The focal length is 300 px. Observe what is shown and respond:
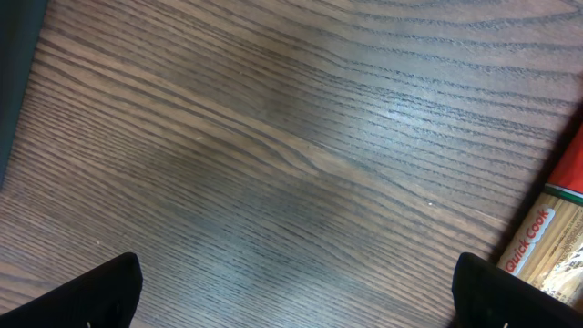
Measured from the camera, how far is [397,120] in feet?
0.566

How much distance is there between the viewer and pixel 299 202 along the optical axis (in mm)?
184

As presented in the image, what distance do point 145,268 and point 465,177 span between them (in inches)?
8.41

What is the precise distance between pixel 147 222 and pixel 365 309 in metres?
0.154

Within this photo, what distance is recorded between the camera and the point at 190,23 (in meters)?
0.173

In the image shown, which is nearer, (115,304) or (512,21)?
(115,304)

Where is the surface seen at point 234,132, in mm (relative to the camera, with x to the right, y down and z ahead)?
(-36, -20, 180)

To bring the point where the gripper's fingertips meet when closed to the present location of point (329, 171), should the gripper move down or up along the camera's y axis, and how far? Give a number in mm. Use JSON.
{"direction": "up", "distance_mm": 29}

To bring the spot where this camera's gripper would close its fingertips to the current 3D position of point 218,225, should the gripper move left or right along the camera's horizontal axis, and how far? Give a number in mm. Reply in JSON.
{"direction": "left", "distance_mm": 47}

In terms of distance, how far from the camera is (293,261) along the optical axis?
190 millimetres

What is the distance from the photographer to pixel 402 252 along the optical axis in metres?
0.184

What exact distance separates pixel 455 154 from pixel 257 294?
6.01 inches

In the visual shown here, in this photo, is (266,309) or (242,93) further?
(266,309)

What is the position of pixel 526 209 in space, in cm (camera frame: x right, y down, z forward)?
(14.0, 2.6, 17.4)

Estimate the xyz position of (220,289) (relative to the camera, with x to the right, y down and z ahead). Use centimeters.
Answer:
(-4.8, 8.3, 19.7)

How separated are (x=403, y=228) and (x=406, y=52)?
104mm

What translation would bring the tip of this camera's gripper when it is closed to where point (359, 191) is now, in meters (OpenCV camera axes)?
(0.041, -0.017, 0.085)

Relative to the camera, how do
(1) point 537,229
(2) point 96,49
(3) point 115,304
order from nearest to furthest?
(3) point 115,304 < (1) point 537,229 < (2) point 96,49

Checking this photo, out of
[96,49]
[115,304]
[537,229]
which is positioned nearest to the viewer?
[115,304]

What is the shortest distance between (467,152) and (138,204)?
207 mm

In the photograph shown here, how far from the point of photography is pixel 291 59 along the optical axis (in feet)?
0.563

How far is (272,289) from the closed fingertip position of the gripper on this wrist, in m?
0.111

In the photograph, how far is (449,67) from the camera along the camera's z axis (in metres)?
0.166

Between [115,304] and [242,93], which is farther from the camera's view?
[242,93]

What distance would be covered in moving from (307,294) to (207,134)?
0.122 m

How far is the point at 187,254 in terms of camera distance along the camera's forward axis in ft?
0.640

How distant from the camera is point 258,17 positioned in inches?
6.68
